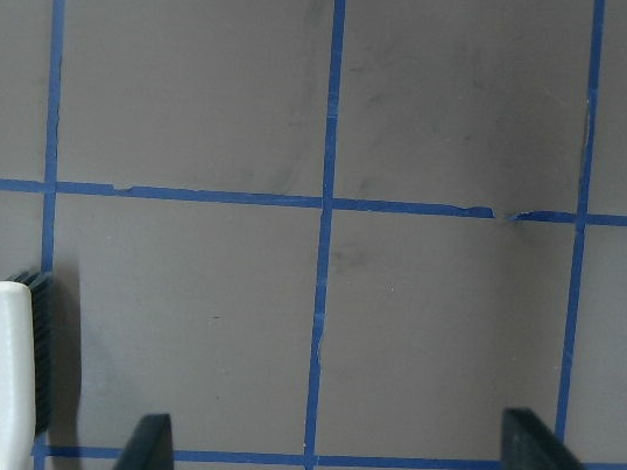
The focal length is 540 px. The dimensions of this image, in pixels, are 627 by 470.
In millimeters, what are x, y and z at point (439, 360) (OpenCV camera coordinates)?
(117, 117, 505)

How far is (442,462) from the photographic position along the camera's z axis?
514mm

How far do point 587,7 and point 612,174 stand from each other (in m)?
0.153

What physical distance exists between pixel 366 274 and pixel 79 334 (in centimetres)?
26.2

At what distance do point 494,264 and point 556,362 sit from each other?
0.367 feet

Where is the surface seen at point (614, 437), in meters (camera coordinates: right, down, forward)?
(0.289, 0.194, 0.526)

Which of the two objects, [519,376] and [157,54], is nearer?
[157,54]

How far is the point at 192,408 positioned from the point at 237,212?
183mm

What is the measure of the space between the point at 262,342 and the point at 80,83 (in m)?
0.278

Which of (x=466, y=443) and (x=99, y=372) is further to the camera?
(x=466, y=443)

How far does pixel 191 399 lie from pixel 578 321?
36.6 cm

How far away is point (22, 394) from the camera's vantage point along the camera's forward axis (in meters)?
0.424

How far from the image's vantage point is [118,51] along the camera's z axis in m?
0.458

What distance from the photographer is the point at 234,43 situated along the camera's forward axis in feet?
1.527

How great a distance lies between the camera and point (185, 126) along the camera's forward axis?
468 millimetres

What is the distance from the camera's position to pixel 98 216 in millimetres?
469

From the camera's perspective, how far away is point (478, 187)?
0.494 m

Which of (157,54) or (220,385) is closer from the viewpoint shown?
(157,54)

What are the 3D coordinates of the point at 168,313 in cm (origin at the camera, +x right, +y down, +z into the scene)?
(-13.0, 7.0, 48.1)

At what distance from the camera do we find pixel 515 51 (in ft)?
1.595

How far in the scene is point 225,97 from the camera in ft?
1.538
